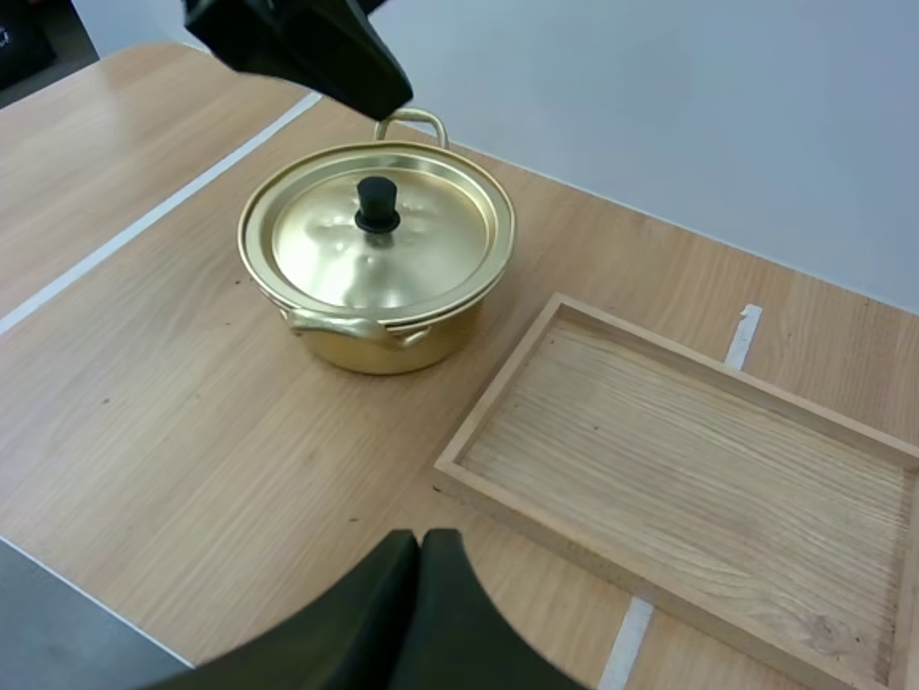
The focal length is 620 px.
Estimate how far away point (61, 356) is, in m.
0.397
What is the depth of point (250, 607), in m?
0.313
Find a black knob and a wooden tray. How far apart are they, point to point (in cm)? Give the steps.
Black knob: at (378, 215), depth: about 36.8 cm
Wooden tray: at (773, 521), depth: about 35.0 cm
Offset across the image: about 29.0 cm
Depth offset = 36.8 - 35.0 = 1.8 cm
Straight-line distance = sqrt(offset across the image^2 + depth offset^2) = sqrt(29.0^2 + 1.8^2) = 29.1 cm
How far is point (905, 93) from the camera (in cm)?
37.1
